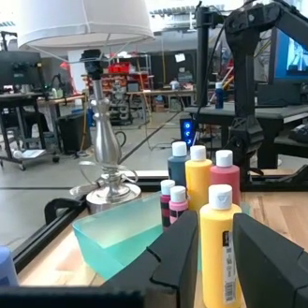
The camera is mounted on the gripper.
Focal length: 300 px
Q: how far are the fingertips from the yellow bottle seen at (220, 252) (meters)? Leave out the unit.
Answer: 0.256
